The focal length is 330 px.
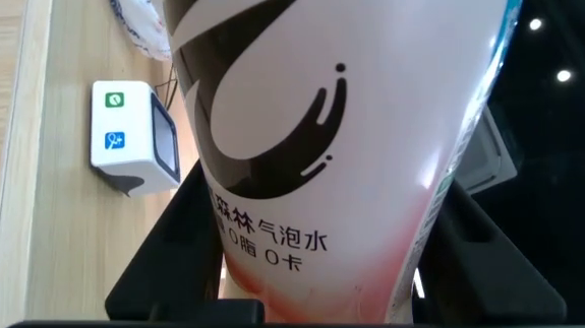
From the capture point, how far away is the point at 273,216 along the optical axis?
0.068 m

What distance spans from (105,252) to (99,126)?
0.404 ft

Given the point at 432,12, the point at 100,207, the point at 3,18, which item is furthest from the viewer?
the point at 100,207

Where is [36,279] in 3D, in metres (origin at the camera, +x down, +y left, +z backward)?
(0.075, 0.166, -0.216)

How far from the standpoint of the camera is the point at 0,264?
20.2cm

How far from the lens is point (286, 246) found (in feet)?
0.235

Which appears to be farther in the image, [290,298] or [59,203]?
[59,203]

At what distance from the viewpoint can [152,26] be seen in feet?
1.624

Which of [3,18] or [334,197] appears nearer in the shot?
[334,197]

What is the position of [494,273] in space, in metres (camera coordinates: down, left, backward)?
(0.023, -0.043, -0.071)

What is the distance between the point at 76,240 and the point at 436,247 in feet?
0.948

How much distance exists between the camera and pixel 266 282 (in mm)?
81

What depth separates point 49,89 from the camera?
0.269 m

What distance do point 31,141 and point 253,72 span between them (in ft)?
0.850

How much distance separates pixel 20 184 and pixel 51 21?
157 mm

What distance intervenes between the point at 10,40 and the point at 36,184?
0.410 ft

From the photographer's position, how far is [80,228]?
283 mm

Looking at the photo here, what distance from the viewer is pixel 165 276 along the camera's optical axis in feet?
0.235

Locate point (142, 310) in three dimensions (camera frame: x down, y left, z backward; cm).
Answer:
(2.8, 2.9, -6.5)

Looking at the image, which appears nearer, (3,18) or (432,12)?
(432,12)

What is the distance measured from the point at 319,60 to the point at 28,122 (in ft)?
0.905

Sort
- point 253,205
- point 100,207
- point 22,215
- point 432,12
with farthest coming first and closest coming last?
point 100,207 → point 22,215 → point 253,205 → point 432,12

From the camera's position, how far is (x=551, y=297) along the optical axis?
6.6cm
